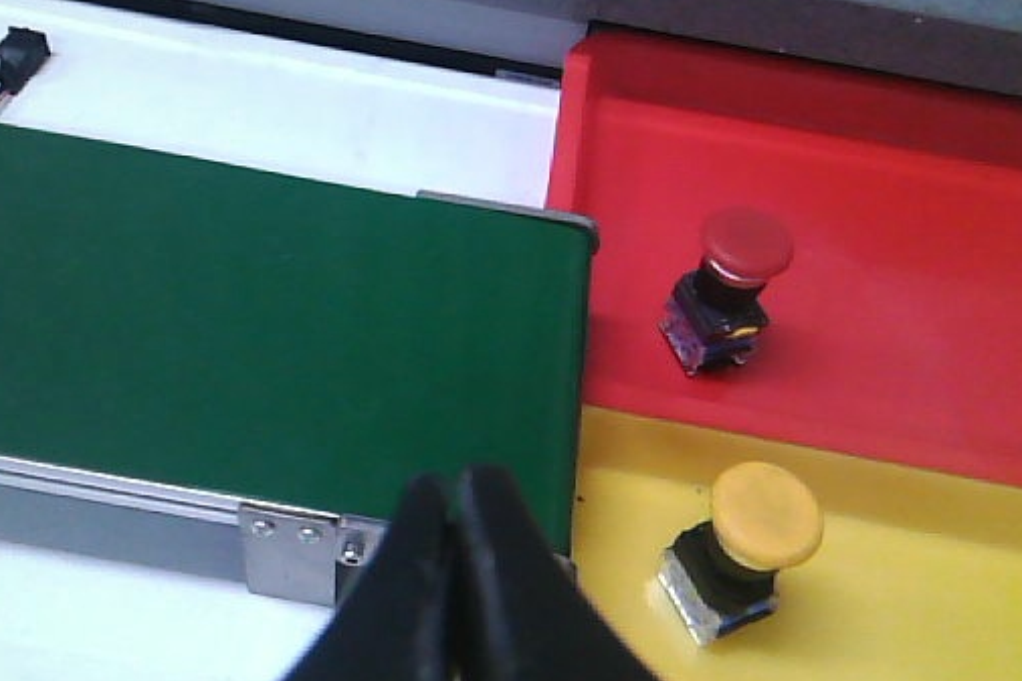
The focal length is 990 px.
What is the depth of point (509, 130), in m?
0.56
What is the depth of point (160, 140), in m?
0.52
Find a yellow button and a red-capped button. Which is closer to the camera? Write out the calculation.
Yellow button: pixel (768, 522), depth ~ 33.4 cm
Red-capped button: pixel (746, 241), depth ~ 41.3 cm
Comparison: 33.4 < 41.3
Answer: yellow button
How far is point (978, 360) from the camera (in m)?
0.48
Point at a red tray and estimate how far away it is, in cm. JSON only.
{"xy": [934, 336], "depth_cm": 48.9}
